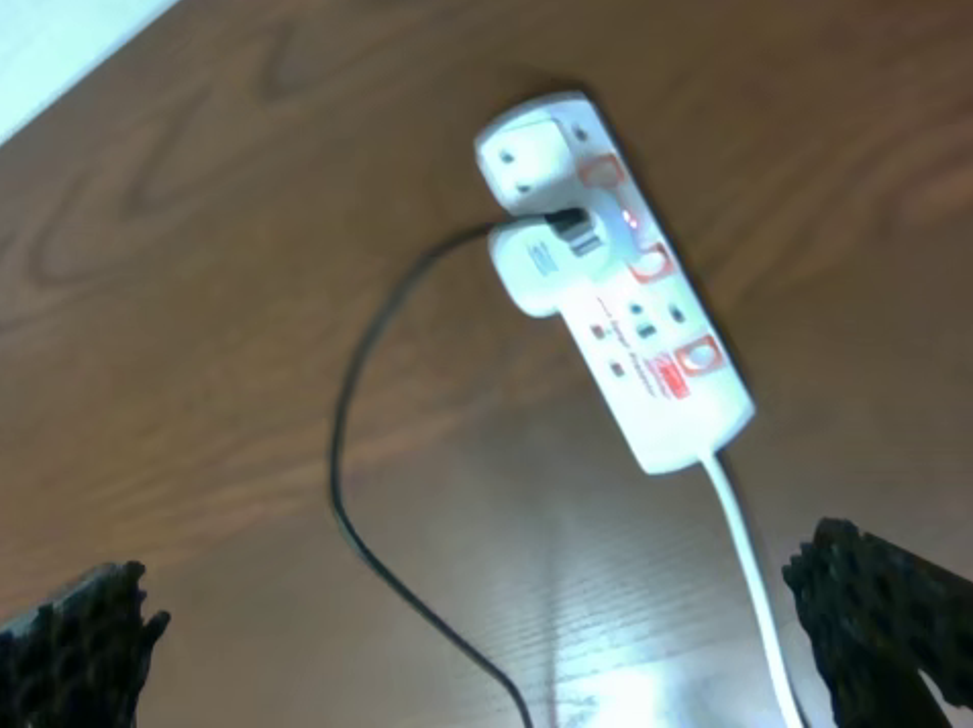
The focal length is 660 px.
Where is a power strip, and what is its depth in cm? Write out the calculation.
Pixel: (555, 168)
Opposite edges: (507, 112), (697, 462)
Size in the image = sqrt((697 - 507)**2 + (462 - 112)**2) = 398 px
True size ~ 21.3 cm
Distance = focal length * true size / size in the image = 660 * 21.3 / 398 = 35.3 cm
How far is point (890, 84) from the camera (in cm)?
32.8
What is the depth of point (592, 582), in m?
0.386
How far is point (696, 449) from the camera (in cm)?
34.1
